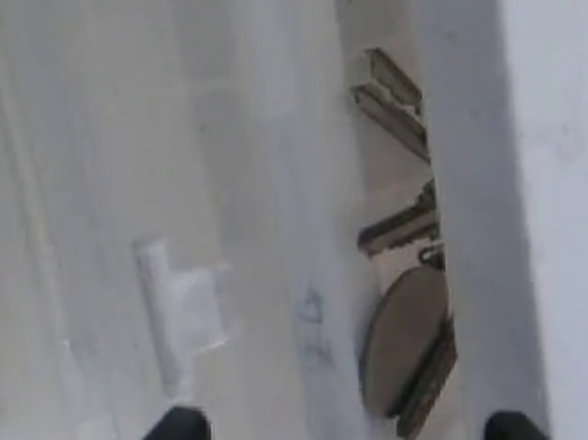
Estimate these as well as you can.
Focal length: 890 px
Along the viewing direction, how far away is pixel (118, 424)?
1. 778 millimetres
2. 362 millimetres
2
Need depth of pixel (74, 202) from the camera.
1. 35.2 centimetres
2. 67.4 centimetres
1
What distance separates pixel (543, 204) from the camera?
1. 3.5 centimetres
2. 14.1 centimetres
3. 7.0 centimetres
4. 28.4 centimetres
2
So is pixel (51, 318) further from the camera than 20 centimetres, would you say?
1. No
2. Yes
2
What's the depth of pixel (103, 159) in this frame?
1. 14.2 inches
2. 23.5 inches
1
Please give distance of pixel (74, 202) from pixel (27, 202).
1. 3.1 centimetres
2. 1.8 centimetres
2
